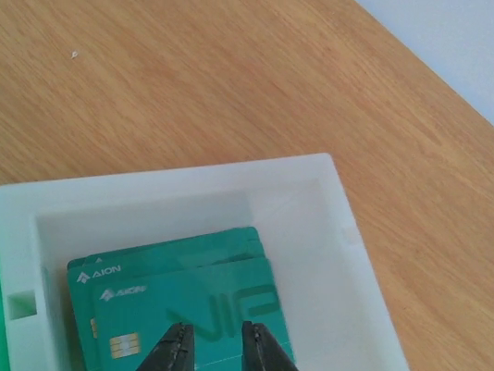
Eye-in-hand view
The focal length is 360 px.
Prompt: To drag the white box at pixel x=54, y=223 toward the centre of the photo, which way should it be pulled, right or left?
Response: Right

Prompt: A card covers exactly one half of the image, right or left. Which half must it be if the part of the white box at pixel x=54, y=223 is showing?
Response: Right

